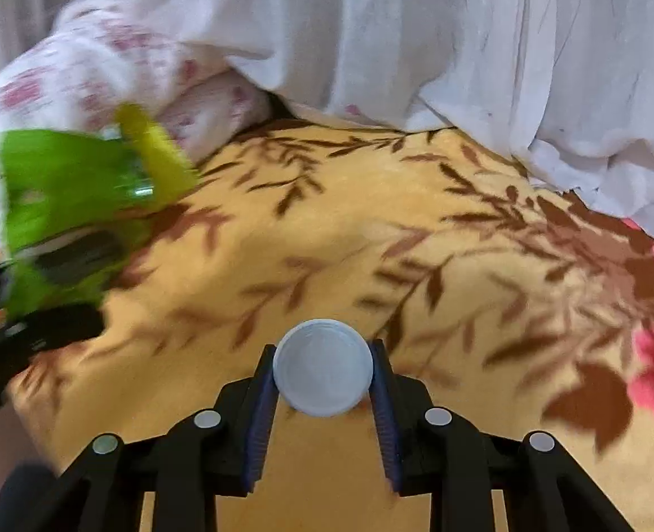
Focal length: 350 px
| sensor-to-point <438, 430> distance | 0.073 m. |
| farthest of point <287, 220> and point <415, 293> | Point <287, 220>. |
| point <473, 415> z-depth | 0.242 m. |
| point <56, 341> distance to camera | 0.119 m. |
| camera-to-point <268, 243> distance | 0.387 m. |
| depth at point <153, 239> | 0.433 m. |
